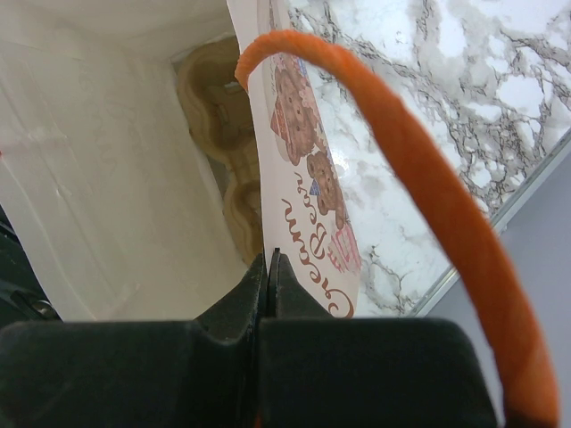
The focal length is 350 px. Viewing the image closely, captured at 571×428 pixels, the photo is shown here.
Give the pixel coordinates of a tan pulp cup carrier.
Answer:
[219,116]

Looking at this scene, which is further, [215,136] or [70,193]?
[215,136]

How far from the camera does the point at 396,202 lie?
39.6 cm

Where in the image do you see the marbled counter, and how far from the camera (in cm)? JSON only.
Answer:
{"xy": [446, 79], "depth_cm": 37.4}

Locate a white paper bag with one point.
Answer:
(107,206)

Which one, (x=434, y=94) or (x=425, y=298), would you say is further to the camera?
(x=425, y=298)

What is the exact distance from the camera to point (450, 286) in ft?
1.38

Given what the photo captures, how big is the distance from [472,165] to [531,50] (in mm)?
135

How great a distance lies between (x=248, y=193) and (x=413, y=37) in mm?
239

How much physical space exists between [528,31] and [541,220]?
8.20 inches

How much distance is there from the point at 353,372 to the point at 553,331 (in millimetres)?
386

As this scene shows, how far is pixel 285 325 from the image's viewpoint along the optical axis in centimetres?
3.5

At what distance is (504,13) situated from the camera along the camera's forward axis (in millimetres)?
366

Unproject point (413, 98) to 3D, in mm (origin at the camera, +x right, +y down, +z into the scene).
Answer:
(135, -127, 376)

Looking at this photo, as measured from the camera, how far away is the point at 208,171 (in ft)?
1.15

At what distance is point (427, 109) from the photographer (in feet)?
1.24

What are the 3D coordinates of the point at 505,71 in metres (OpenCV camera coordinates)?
(0.237, -0.157, 0.377)

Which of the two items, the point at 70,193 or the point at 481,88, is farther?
the point at 481,88

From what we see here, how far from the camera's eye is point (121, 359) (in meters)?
0.03

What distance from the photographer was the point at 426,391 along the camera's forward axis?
3.0 centimetres
